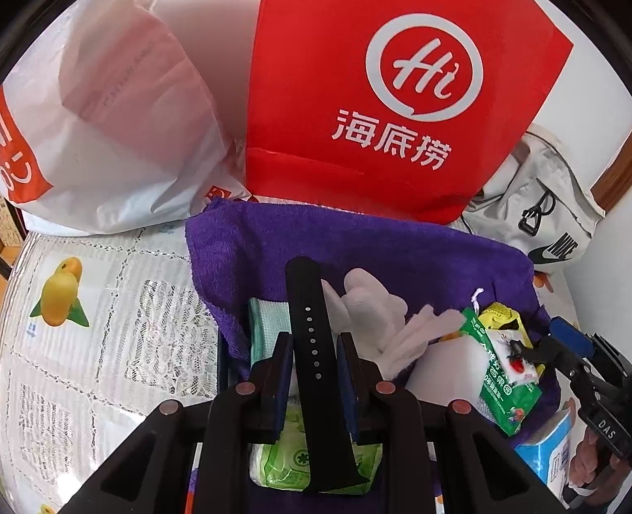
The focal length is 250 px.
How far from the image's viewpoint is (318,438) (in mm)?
93

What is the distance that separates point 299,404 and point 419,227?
0.172 metres

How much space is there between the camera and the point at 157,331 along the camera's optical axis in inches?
5.69

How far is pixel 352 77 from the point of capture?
13.5cm

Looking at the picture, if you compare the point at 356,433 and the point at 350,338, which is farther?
the point at 350,338

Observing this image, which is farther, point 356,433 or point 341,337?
point 341,337

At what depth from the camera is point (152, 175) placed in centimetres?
13.9

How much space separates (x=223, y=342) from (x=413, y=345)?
0.111 meters

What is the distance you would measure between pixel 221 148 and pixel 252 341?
0.157 m

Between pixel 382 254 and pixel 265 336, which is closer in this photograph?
pixel 265 336

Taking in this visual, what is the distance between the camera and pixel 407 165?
0.193 meters

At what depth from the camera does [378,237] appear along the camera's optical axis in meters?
0.203

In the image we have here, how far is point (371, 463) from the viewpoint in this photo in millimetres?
98

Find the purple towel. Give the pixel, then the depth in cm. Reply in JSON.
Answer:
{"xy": [400, 253], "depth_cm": 21.6}

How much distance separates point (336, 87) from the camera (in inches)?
5.61

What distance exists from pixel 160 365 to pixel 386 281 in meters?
0.185

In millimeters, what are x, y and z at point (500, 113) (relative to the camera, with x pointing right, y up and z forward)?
(145, 118, 136)

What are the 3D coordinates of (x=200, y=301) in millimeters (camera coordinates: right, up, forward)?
(-83, -31, 165)

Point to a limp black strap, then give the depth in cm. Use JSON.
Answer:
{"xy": [313, 360], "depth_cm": 11.5}
